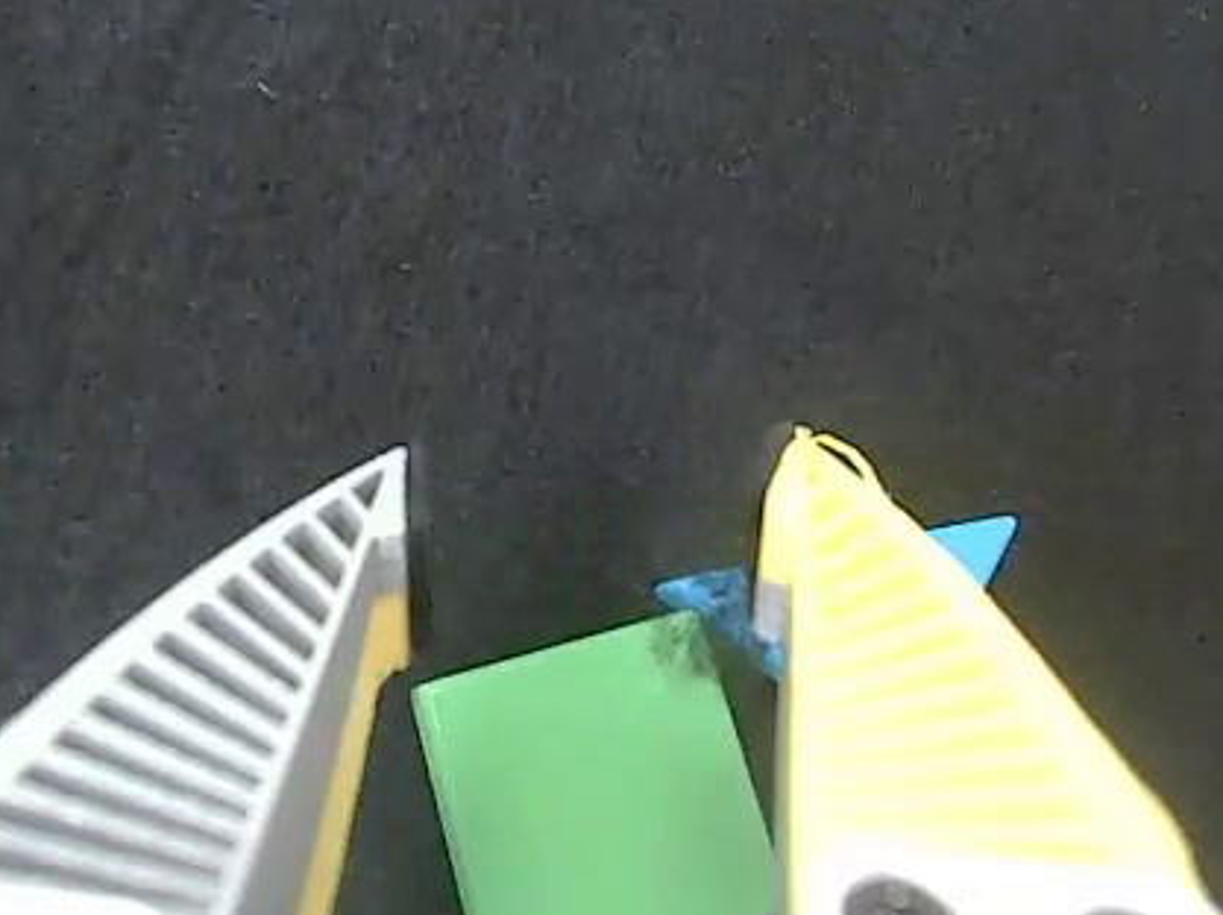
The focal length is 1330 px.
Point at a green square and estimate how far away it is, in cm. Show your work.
Pixel: (588, 802)
Edges: (454, 850), (747, 767)
Apparent size = √((747 − 454)² + (850 − 767)²) = 305 px
Physical size ≈ 3.5 cm
Depth = focal length × physical size / apparent size = 1330 × 3.5 / 305 = 15.3 cm
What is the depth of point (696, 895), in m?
0.147
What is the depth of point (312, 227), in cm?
17.8
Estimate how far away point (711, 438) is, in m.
0.177
